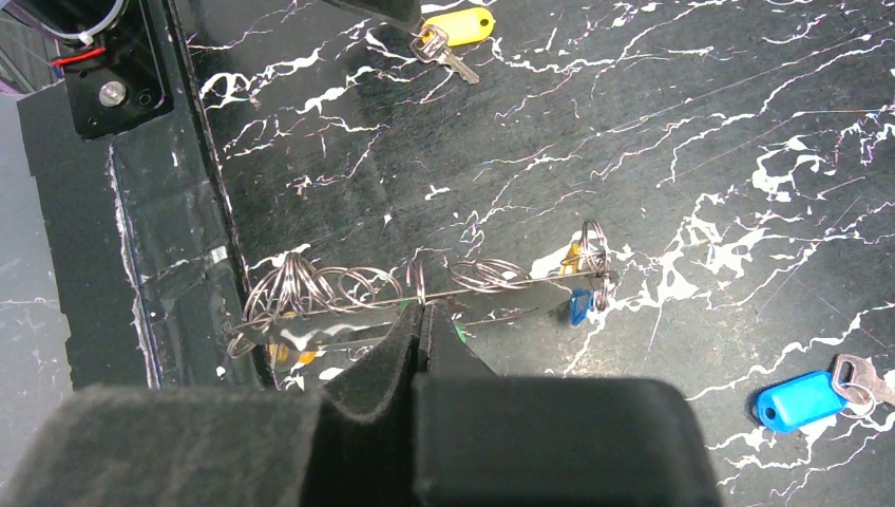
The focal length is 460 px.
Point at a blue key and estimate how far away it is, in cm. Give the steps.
Position in the image: (803, 400)
Opposite edges: (760, 417), (832, 389)
Size in the image = sqrt((832 - 760)**2 + (417 - 389)**2) = 77 px
True size ~ 4.1 cm
Depth = focal length * true size / size in the image = 460 * 4.1 / 77 = 24.5 cm
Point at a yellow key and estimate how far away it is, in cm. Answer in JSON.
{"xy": [468, 25], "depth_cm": 30.3}
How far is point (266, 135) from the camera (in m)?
0.308
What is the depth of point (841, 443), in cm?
23.6
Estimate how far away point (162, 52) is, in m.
0.332
